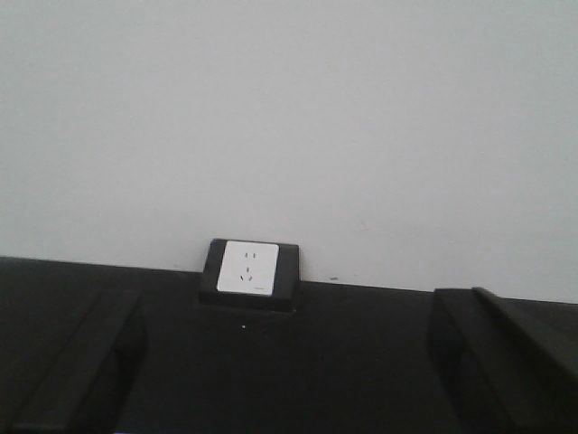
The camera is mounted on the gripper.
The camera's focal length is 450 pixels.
Please determine whether point (200, 168) is closer to the camera than point (15, 357). (Y/N)
N
Is it the case that point (278, 314) lies farther from the camera than point (461, 353)? (Y/N)
Y
how far point (461, 353) from point (452, 134)
(Unit: mm) Just the number.
595
Range to point (176, 350) (mm)? Just the number.
601
